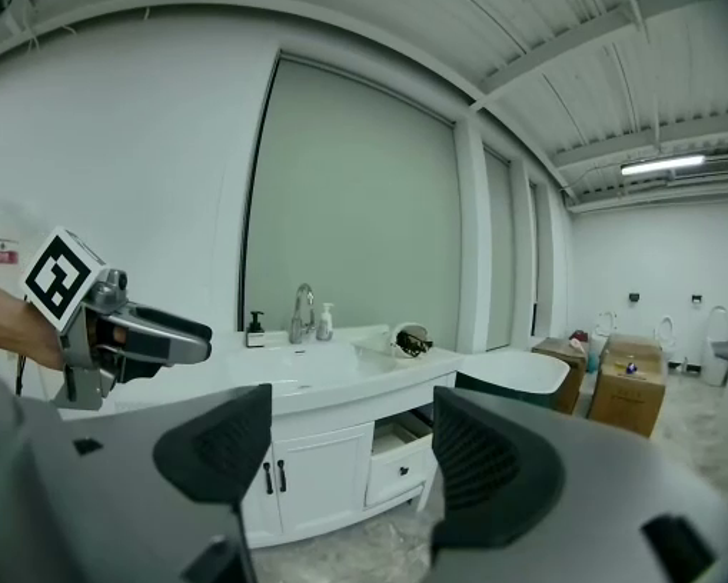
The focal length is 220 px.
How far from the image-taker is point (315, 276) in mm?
1126

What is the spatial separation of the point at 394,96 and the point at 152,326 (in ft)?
6.712

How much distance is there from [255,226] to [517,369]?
2.192 metres

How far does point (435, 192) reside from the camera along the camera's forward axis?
5.128ft

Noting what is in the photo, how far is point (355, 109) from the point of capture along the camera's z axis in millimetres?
1206

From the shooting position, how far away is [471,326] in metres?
1.647

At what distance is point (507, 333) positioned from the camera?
2.218m

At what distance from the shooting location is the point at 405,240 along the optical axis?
55.90 inches

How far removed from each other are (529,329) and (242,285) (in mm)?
2768

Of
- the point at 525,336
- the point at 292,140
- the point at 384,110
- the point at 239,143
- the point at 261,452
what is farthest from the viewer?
the point at 525,336

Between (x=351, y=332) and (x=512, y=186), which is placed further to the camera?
(x=512, y=186)

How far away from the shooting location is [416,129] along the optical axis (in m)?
1.478

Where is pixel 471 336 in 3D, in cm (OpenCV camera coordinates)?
(86.2, 36.4, 164.2)

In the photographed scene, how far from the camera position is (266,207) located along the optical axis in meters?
0.991

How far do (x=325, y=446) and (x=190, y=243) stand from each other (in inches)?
35.76

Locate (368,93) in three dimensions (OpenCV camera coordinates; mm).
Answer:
(59, -1469, 1253)

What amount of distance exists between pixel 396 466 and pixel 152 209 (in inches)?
55.82

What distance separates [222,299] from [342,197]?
0.846 m

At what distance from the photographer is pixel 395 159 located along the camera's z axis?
53.86 inches

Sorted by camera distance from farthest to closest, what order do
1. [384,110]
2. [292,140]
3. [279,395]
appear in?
[384,110] → [292,140] → [279,395]

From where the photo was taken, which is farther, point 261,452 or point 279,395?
point 279,395

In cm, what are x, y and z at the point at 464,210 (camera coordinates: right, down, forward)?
(85.5, -67.4, 168.3)

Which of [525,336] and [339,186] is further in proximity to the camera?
[525,336]
